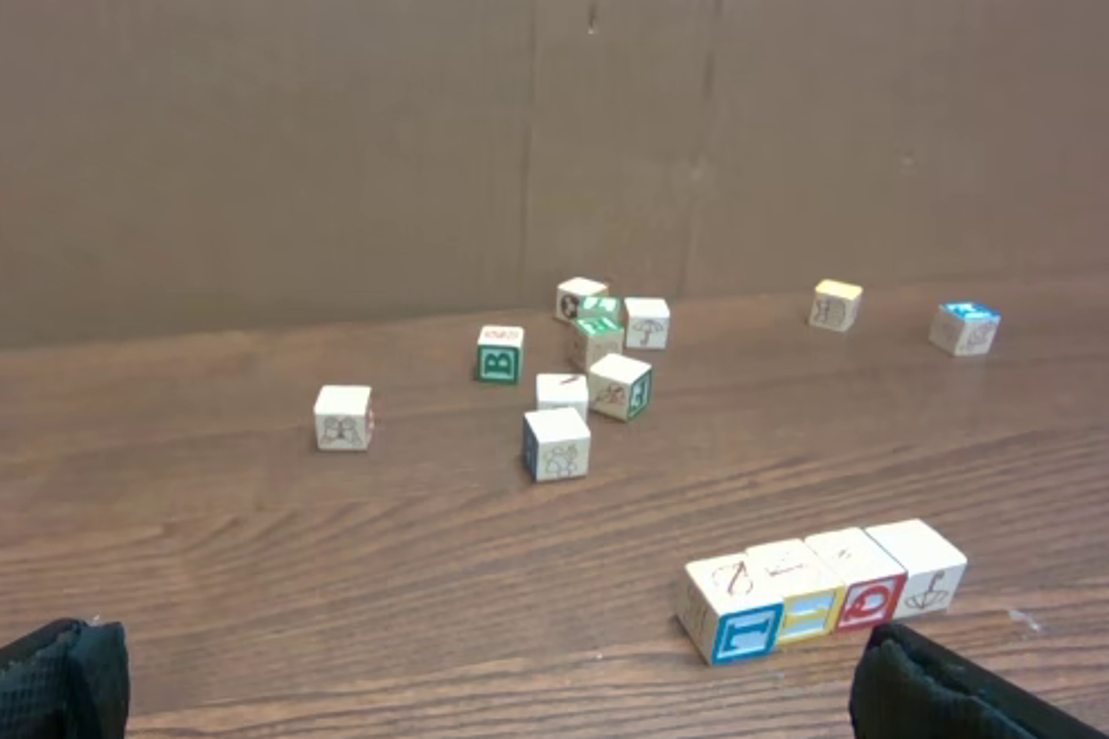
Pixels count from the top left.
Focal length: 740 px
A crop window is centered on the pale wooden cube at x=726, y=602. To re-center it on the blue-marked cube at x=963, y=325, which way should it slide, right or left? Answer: Right.
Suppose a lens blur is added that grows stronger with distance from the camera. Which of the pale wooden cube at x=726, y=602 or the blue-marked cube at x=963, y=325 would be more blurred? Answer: The blue-marked cube.
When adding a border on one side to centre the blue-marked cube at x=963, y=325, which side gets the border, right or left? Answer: Right.
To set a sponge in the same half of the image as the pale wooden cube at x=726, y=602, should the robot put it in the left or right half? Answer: Right.
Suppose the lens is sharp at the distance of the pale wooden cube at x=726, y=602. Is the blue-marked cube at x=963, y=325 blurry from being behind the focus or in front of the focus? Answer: Behind the focus.
